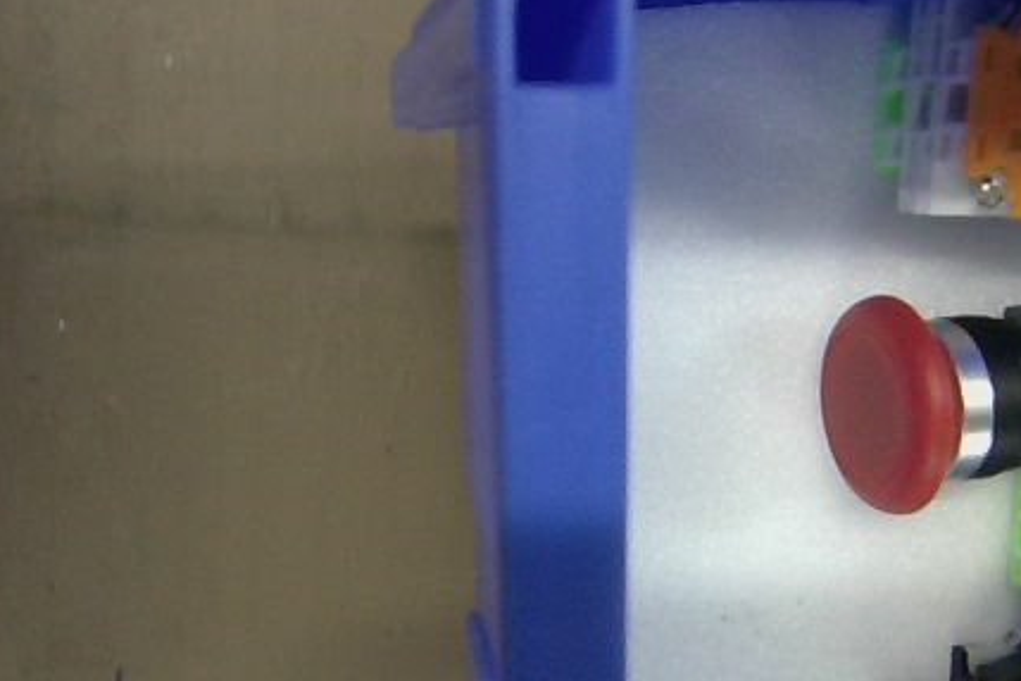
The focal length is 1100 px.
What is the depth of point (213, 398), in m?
0.297
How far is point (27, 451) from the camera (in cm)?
28.9
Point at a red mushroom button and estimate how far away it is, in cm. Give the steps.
Pixel: (898, 403)
Endpoints: (892, 298), (892, 513)
Span in the image = 513 - 298 = 215 px
Real span ~ 4.7 cm
Depth = focal length * real span / span in the image = 1100 * 4.7 / 215 = 24.0 cm
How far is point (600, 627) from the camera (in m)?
0.104
